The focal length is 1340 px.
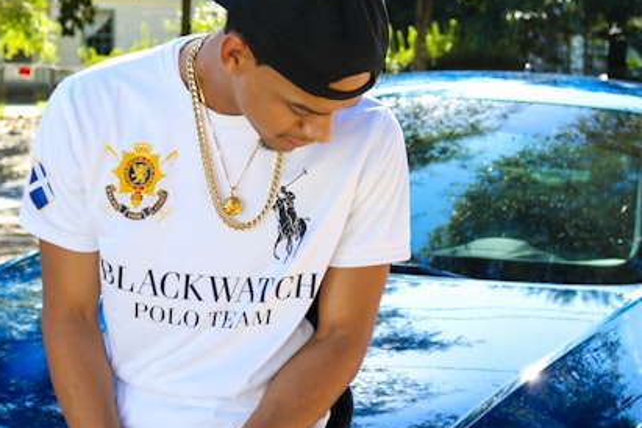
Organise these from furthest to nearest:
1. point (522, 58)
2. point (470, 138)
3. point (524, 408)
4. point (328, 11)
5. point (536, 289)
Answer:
1. point (522, 58)
2. point (470, 138)
3. point (536, 289)
4. point (524, 408)
5. point (328, 11)

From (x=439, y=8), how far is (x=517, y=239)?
20.1m

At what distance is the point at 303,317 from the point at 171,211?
0.28 metres

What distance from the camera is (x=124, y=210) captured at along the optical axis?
79.9 inches

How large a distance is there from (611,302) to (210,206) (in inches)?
58.6

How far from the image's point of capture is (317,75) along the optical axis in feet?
6.09

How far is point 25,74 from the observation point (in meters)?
34.4

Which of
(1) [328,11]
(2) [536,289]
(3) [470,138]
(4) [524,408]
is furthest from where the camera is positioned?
(3) [470,138]

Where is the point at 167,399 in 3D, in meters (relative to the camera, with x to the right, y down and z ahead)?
(-0.24, 0.29, 2.07)

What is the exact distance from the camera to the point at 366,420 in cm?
253

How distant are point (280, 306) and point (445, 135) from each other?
2087 millimetres

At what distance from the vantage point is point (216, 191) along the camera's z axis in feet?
6.63

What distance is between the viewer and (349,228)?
2104 millimetres

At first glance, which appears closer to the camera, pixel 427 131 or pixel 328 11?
pixel 328 11

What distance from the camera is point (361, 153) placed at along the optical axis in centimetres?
208

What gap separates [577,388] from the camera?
267 centimetres

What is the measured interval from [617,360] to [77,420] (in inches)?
49.8

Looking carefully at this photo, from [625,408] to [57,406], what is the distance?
1118mm

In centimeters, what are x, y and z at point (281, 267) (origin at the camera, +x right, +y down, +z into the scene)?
(-6, 8, 205)

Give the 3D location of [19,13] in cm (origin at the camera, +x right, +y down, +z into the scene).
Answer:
(-543, -360, 2459)

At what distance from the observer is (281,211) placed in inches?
80.4

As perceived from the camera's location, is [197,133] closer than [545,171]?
Yes

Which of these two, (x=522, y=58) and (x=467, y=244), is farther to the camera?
(x=522, y=58)
